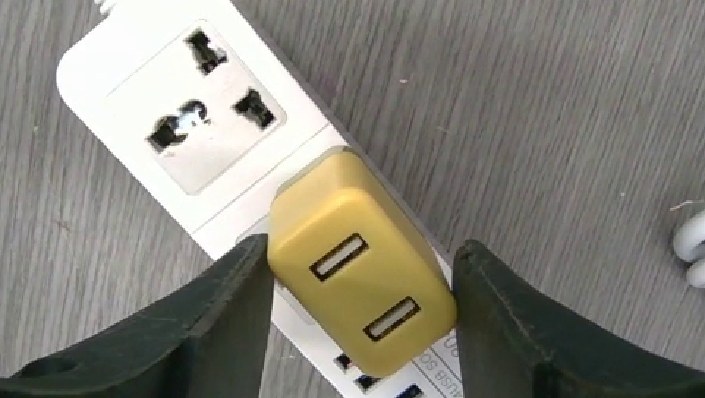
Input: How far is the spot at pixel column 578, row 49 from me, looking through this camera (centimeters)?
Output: 19.6 centimeters
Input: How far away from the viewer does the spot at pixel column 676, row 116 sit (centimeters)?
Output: 20.5 centimeters
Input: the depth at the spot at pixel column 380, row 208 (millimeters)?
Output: 127 millimeters
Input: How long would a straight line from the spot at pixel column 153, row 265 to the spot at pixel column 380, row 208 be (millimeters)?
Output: 107 millimeters
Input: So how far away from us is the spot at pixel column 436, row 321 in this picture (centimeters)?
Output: 13.3 centimeters
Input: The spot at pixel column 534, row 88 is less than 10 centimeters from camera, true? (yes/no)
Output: no
